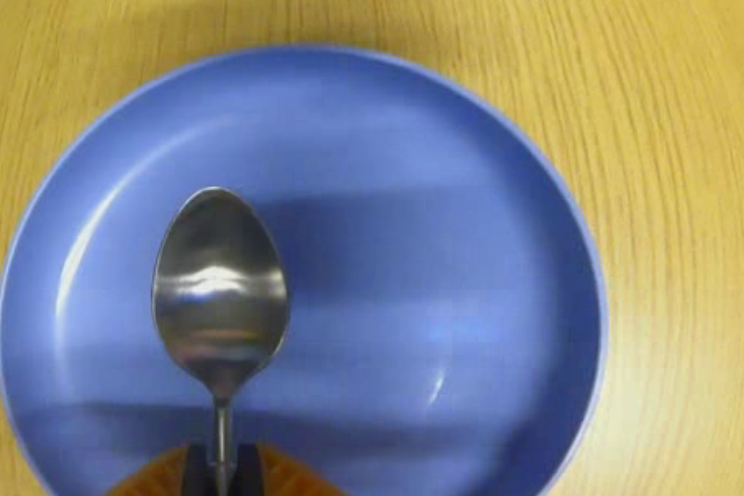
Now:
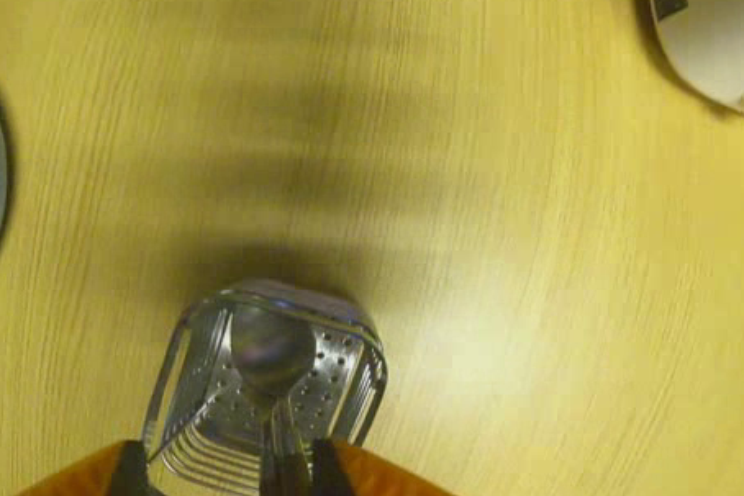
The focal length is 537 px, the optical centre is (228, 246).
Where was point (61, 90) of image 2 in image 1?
[580, 107]
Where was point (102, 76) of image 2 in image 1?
[631, 84]
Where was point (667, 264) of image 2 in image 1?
out of view
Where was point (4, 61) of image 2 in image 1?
[434, 64]
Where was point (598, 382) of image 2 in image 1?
out of view
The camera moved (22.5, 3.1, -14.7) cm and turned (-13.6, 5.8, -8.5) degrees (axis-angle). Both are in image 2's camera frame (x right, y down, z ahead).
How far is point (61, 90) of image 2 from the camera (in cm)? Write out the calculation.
Same point in image 1: (580, 107)
Lens distortion: too large to triangulate
Depth ≈ 30.4 cm
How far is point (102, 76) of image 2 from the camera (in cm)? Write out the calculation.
Same point in image 1: (631, 84)
Lens distortion: too large to triangulate
Depth ≈ 29.8 cm
